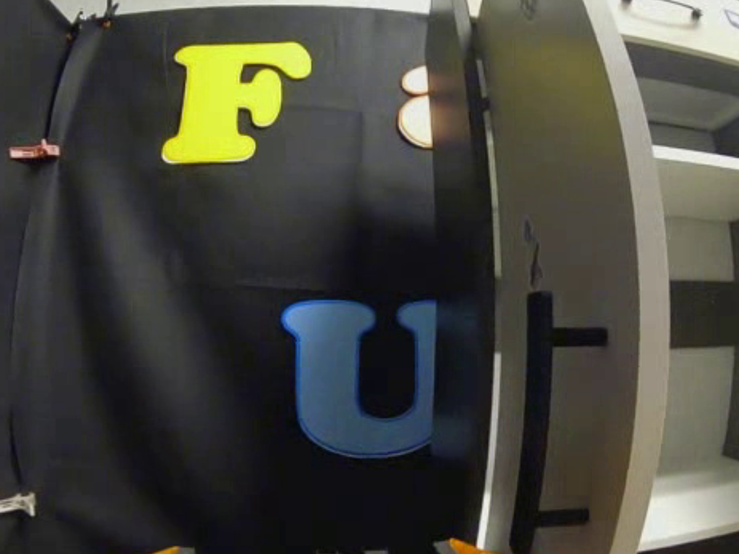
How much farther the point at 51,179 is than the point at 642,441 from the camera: 57 cm.
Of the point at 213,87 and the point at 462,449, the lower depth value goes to the point at 462,449.
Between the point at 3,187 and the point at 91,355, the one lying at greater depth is the point at 91,355.
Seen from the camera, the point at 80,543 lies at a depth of 68 cm.
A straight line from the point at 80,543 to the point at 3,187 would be 72 cm long.
